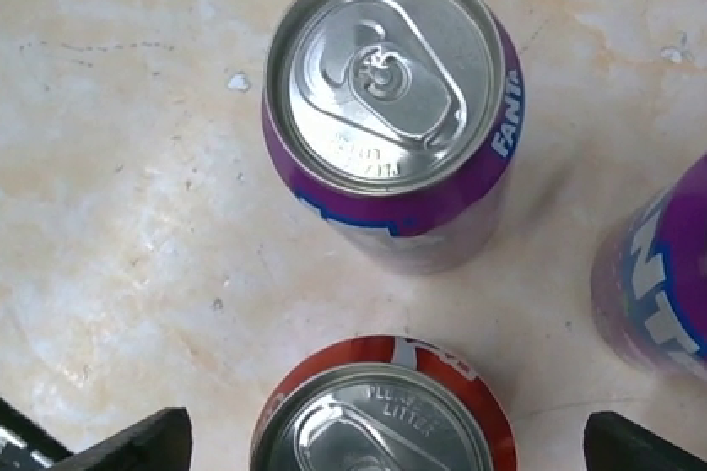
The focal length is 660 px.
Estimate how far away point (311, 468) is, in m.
0.15
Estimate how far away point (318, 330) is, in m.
0.26
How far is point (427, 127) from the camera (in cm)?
14.6
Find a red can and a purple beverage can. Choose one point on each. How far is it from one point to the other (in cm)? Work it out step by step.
Red can: at (382, 463), depth ≈ 14.4 cm
Purple beverage can: at (393, 110), depth ≈ 14.6 cm
Difference in the image plane ≈ 7.8 cm
Depth difference = 14.6 - 14.4 = 0.2 cm
Straight-line distance = √(difference in the image plane² + depth difference²) = √(7.8² + 0.2²) = 7.8 cm
